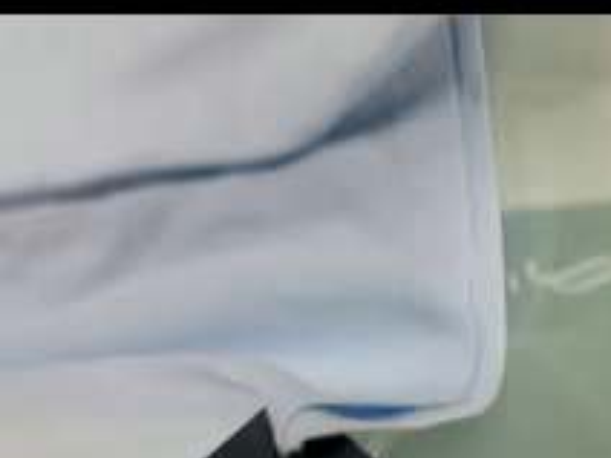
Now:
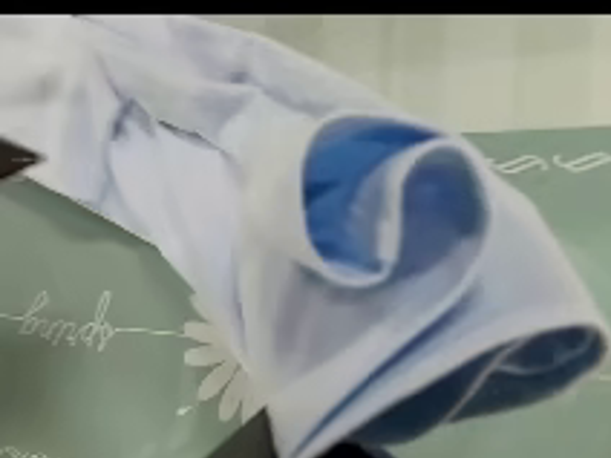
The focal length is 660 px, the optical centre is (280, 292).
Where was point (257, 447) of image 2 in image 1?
on the gripper
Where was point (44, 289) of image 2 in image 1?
out of view
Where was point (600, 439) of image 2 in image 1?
out of view
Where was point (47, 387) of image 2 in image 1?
out of view
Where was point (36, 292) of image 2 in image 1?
out of view
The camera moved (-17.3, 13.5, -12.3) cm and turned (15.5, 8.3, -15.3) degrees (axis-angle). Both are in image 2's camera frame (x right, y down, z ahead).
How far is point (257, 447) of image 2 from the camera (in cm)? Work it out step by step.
Same point in image 1: it moves with the camera, so can't triangulate
Depth ≈ 15.9 cm
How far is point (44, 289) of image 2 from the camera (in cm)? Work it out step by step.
Same point in image 1: out of view, so can't triangulate
Depth ≈ 53.8 cm
